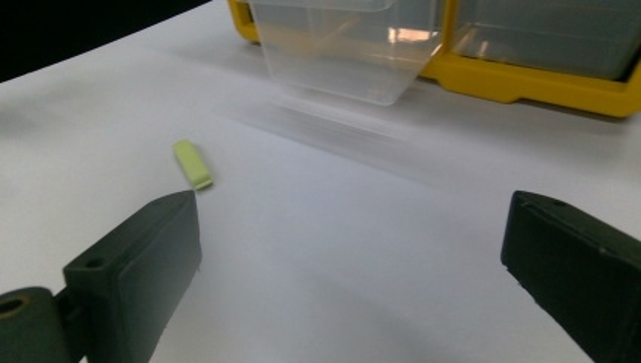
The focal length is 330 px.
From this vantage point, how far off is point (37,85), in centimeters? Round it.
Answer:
About 40 cm
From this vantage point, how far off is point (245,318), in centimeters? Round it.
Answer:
About 16 cm
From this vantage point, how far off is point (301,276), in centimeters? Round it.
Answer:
About 17 cm
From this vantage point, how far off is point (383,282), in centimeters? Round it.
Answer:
About 16 cm
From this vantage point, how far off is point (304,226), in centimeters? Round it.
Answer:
About 19 cm
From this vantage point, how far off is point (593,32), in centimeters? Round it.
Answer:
About 21 cm
